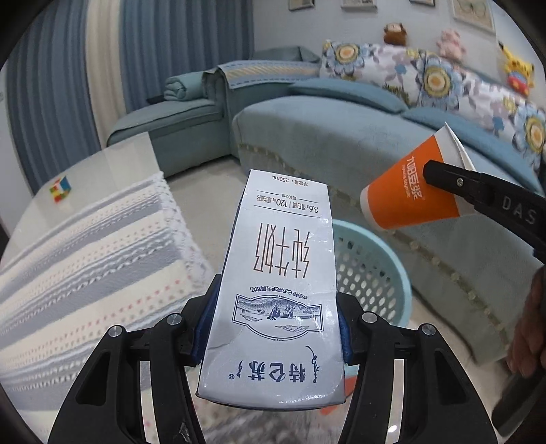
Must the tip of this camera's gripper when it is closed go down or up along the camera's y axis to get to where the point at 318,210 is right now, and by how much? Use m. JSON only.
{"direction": "up", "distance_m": 0.044}

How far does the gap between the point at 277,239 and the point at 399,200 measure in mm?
120

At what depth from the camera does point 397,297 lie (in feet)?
0.86

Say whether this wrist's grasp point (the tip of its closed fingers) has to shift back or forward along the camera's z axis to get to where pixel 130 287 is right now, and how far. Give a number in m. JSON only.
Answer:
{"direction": "forward", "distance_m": 0.062}

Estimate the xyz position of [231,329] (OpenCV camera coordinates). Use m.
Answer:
(-0.017, 0.042, 0.076)

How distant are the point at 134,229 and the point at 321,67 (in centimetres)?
136.8

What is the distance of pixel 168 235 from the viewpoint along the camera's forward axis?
0.26 metres

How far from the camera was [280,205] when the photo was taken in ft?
0.39

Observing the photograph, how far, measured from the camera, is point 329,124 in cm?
60.3

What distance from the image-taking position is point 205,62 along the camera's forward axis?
1.62 meters

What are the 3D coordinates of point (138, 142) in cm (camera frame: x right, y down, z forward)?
(-55.1, -34.1, 68.1)

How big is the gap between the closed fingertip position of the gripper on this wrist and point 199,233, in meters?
0.77

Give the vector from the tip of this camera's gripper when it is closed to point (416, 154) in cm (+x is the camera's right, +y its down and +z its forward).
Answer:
(12.5, -9.7, 1.4)

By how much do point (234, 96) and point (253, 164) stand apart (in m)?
0.39

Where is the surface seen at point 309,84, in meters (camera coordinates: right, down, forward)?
(0.195, -0.776, 0.949)

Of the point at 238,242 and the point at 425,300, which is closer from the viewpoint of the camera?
the point at 238,242

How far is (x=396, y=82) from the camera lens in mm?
732

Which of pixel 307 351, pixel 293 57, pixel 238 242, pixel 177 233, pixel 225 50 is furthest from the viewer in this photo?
pixel 225 50

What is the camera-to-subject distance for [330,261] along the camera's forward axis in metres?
0.10

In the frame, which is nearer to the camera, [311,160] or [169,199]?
[169,199]

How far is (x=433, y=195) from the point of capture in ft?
0.40

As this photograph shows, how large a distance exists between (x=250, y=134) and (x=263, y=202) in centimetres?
94.8

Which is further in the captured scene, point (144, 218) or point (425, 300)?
point (425, 300)

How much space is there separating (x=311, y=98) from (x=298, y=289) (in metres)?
1.01

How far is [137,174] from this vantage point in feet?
1.43

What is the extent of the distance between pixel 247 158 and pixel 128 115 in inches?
47.00

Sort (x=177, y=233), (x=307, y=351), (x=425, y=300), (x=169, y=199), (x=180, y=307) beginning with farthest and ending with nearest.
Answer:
(x=425, y=300) > (x=169, y=199) > (x=177, y=233) > (x=180, y=307) > (x=307, y=351)
